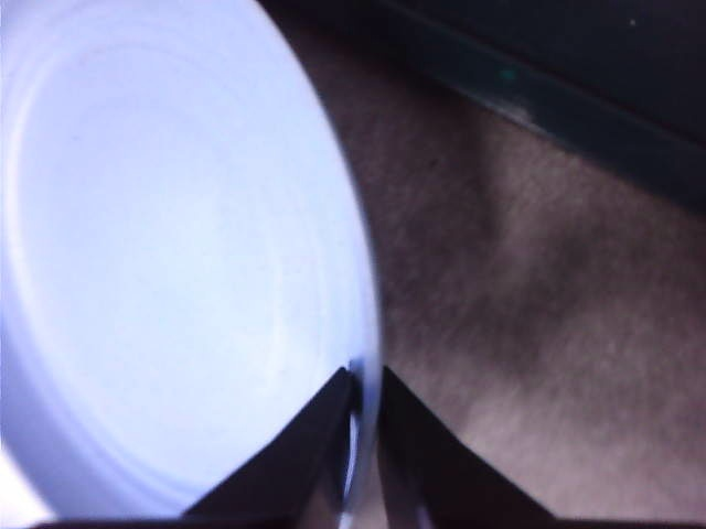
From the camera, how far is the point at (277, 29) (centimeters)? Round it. 13 cm
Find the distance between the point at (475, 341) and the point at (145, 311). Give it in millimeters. 101 mm
